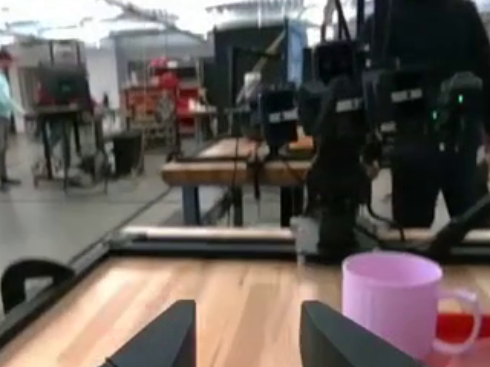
(1) how much left or right till im lined up with the cup
Solution: right by 0.152 m
(2) The cup: how far in front of the fingers, along the direction the hand points?
Solution: 0.331 m
